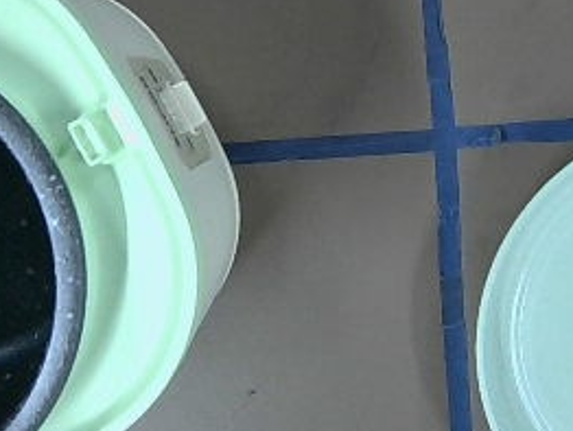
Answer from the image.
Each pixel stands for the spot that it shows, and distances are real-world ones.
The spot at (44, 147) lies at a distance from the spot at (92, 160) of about 1.4cm.
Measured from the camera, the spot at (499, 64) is 44.1cm away.
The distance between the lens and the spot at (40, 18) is 29.4cm.
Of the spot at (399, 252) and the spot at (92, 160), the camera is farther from the spot at (399, 252).
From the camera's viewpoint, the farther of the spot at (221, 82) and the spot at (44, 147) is the spot at (221, 82).
